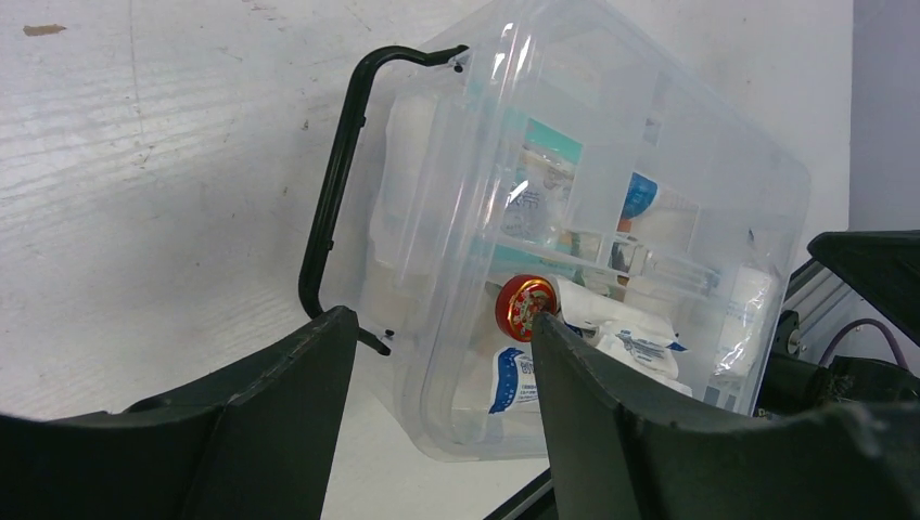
In this picture, the black side clip seen at (308, 295) is left of the gripper or right?
left
Estimate how much forward motion is left before the fingertips draw even with the black side clip seen at (308, 295).
~5.6 cm
Approach-axis distance from fingertips to the red-capped tin seen at (528, 293), please.
~2.0 cm
distance left right from fingers to the red-capped tin seen at (528, 293)?
3.1 cm right
